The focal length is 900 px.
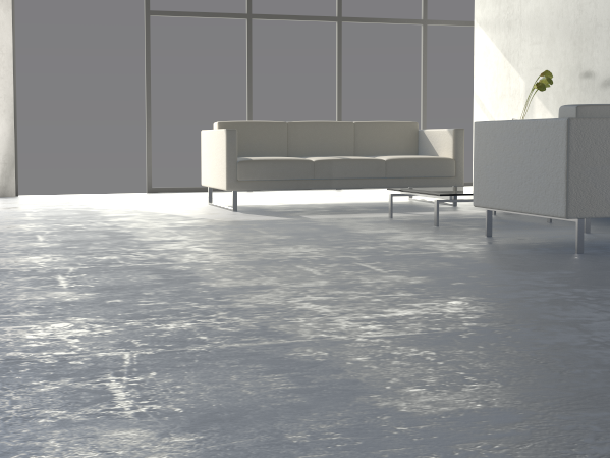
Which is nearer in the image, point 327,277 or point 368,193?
point 327,277

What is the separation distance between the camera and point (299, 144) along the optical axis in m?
7.16

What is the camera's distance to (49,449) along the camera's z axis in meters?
1.46

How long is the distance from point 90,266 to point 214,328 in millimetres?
1332

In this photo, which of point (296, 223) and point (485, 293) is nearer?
point (485, 293)

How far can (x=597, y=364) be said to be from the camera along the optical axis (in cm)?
207

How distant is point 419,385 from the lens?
1.88 meters

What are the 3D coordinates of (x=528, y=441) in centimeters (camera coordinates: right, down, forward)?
(37, 35, 154)

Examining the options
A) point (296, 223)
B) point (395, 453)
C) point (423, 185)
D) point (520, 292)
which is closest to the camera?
point (395, 453)

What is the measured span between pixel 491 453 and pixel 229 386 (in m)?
0.59

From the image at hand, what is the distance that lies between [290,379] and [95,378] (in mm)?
413

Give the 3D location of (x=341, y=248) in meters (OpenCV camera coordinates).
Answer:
(0.17, 0.09, 4.24)

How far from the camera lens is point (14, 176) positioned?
8146 millimetres

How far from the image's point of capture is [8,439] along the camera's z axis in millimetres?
1505

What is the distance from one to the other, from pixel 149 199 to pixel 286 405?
246 inches

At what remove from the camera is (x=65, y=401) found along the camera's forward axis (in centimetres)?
173

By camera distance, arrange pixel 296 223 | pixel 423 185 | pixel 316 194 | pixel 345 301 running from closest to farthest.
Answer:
pixel 345 301 → pixel 296 223 → pixel 423 185 → pixel 316 194

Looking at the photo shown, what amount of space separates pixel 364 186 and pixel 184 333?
176 inches

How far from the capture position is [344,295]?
2.95 m

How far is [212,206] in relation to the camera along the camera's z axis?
6934 millimetres

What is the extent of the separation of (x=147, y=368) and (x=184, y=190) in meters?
6.96

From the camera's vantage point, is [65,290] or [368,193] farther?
[368,193]

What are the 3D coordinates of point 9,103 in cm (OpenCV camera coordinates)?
(-270, -114, 807)
